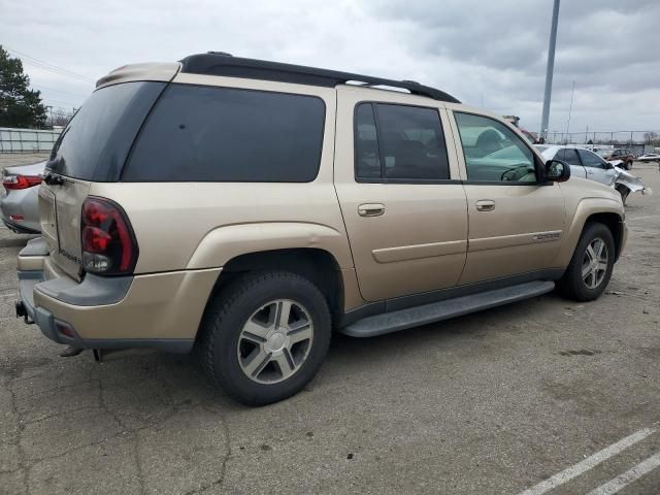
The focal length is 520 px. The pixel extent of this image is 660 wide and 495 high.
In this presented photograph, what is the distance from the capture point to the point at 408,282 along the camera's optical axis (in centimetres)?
354

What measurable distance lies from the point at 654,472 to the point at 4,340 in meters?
4.28

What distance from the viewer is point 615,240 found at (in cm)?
529

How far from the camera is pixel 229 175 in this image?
277 centimetres

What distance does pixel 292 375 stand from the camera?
3.07 meters

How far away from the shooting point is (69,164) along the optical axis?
293 cm

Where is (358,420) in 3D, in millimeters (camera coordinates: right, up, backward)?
(157, -954, -2881)

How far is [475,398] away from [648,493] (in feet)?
3.26

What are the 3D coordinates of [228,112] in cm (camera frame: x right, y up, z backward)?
(-55, 73, -282)

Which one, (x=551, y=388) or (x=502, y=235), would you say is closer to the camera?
(x=551, y=388)

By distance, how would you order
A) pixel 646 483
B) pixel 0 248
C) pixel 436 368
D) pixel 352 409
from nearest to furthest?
pixel 646 483
pixel 352 409
pixel 436 368
pixel 0 248

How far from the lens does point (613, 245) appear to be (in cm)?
514

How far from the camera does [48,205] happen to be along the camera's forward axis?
10.2ft

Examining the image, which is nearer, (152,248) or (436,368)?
(152,248)

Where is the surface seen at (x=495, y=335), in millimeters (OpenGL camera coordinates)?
(1322, -704, -4168)

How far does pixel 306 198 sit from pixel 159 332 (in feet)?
3.53

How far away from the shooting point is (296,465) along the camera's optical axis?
8.13ft

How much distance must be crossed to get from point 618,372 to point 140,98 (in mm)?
3413

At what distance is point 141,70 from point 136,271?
43.6 inches

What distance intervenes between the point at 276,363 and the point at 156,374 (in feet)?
3.08

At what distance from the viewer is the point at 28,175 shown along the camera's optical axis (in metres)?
6.51

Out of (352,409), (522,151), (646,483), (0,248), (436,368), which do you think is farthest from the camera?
(0,248)
